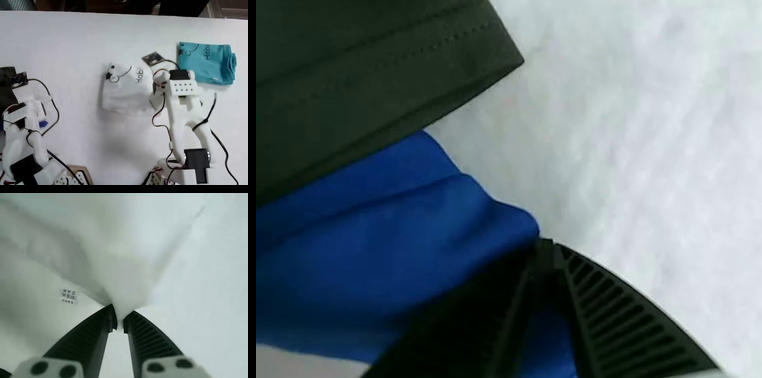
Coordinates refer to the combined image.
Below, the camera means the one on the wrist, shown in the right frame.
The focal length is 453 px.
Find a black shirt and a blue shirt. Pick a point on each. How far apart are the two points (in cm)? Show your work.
Black shirt: pixel (356, 40), depth ≈ 9.7 cm
Blue shirt: pixel (367, 260), depth ≈ 10.0 cm
Difference in the image plane ≈ 4.7 cm
Depth difference = 10.0 - 9.7 = 0.3 cm
Straight-line distance = √(difference in the image plane² + depth difference²) = √(4.7² + 0.3²) = 4.7 cm
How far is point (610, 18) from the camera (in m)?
0.12
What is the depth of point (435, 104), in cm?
10.8
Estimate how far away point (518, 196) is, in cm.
12.8
